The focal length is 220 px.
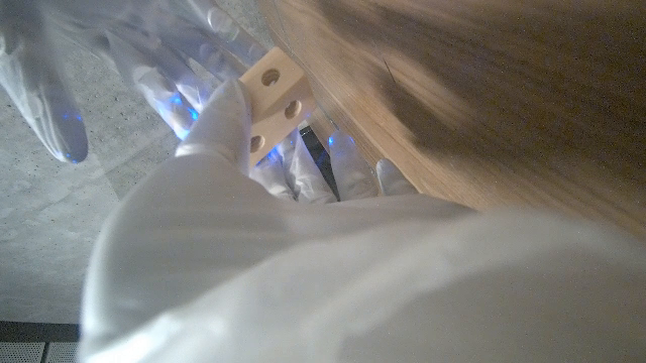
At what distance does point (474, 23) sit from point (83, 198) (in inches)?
43.57

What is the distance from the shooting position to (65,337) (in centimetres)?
113.3

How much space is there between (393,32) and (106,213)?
1.10 meters

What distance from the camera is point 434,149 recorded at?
0.19 meters

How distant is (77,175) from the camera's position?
2.344 feet

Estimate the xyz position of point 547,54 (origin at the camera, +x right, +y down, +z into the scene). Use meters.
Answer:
(0.089, -0.047, 0.087)

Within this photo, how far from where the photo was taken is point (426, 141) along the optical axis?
0.19m

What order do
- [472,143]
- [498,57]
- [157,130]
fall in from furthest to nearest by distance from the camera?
[157,130]
[472,143]
[498,57]

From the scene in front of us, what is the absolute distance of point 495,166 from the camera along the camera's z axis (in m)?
0.14

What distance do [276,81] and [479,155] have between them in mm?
134

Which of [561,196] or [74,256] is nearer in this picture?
[561,196]

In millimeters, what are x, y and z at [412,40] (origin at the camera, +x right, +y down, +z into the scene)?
(63, -90, 149)

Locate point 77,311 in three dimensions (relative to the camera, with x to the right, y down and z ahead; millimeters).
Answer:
(-1214, 573, 1133)

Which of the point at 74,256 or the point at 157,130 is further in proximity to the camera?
the point at 74,256

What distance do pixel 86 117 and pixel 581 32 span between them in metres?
0.92

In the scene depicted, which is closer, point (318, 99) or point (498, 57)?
point (498, 57)

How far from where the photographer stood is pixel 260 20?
633 millimetres

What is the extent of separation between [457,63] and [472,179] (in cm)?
7.7

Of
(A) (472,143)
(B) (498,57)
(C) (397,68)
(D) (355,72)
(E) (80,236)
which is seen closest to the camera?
(B) (498,57)

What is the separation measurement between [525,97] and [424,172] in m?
0.12

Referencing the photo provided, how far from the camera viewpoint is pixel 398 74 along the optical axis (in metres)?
0.18

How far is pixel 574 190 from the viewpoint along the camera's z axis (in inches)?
4.01

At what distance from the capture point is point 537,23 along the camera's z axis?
0.09m
